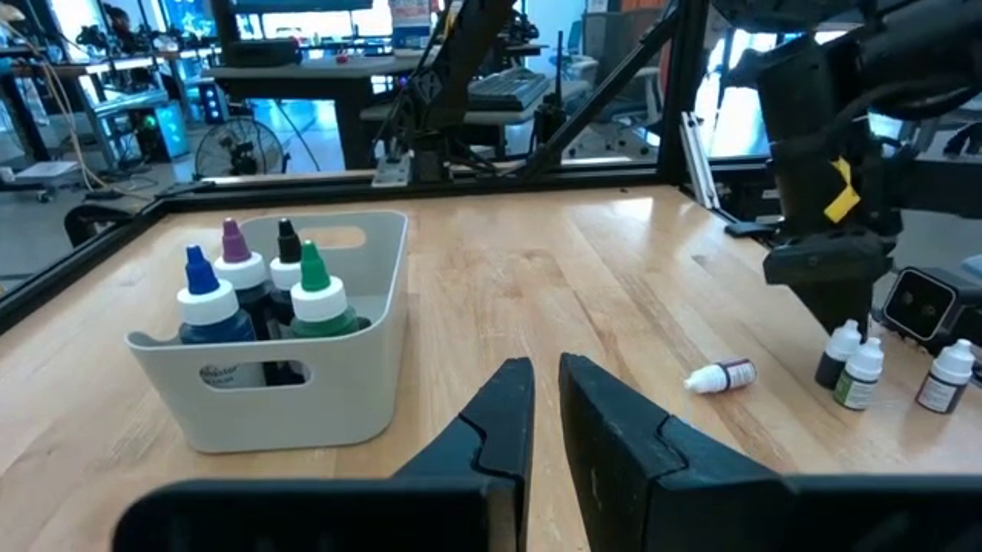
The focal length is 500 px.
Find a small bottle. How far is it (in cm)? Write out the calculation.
Location: (864, 367)
Opposite edges: (848, 406), (874, 337)
Span in the image = √((874 − 848)² + (406 − 337)²) = 74 px
Actual span ≈ 4.6 cm
Distance = focal length × actual span ÷ span in the image = 500 × 4.6 ÷ 74 = 31.1 cm
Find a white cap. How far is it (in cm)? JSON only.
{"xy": [212, 307], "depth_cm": 25.5}
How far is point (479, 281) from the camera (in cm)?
48.4
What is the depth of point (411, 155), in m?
0.717
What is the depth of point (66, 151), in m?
3.728
